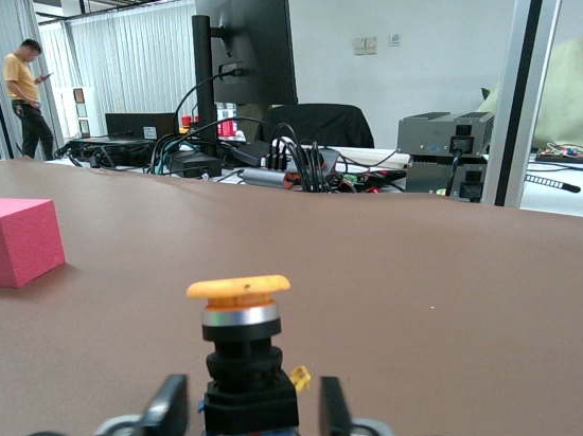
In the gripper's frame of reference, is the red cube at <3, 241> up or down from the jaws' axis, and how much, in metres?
up by 0.061 metres
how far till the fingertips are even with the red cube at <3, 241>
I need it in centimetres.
approx. 15.1 centimetres
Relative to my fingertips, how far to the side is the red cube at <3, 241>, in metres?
left by 0.199 metres
